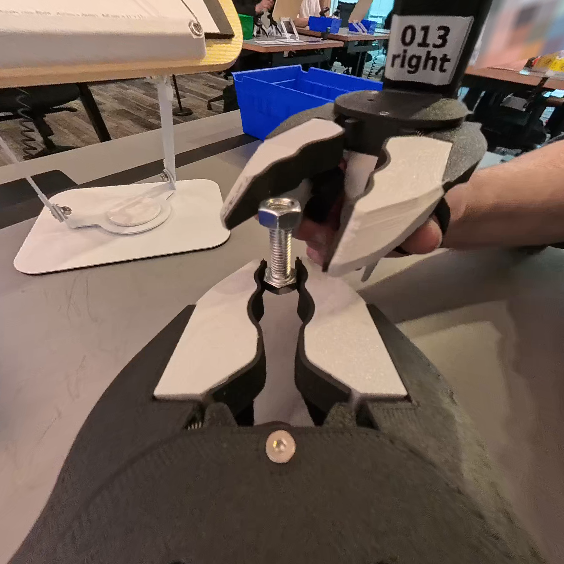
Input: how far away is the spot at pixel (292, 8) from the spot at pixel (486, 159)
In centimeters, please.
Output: 258.5 cm
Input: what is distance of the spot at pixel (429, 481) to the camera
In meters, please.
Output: 0.044 m
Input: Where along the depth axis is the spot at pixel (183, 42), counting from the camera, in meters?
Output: 0.203 m
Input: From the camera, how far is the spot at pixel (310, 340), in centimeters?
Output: 7.8 cm
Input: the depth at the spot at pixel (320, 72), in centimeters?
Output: 53.6 cm
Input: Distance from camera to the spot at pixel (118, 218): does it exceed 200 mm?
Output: yep
